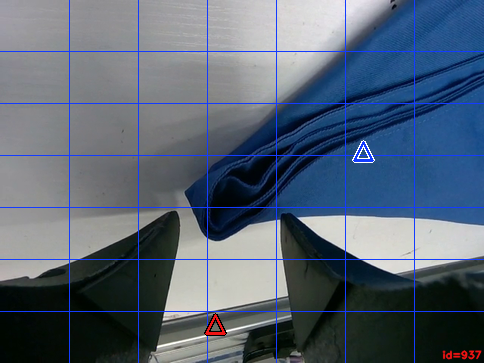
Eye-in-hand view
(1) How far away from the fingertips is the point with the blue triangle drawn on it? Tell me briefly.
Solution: The fingertips are 8.1 cm from the point with the blue triangle drawn on it.
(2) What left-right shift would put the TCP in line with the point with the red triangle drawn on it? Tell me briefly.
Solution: It's 1.7 cm to the left.
